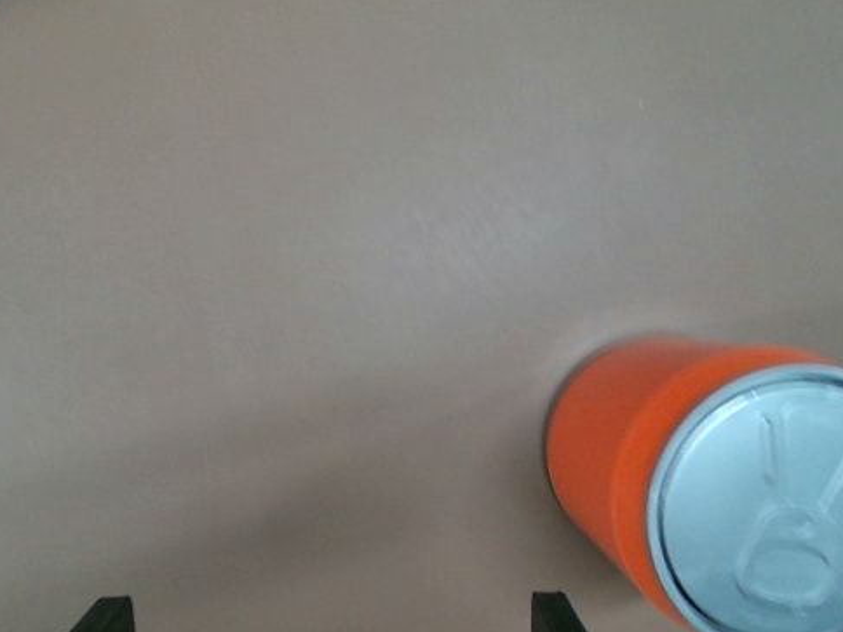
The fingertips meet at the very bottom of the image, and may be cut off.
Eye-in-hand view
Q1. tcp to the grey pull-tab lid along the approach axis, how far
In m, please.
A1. 0.193 m

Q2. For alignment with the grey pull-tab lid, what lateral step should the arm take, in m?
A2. 0.235 m right

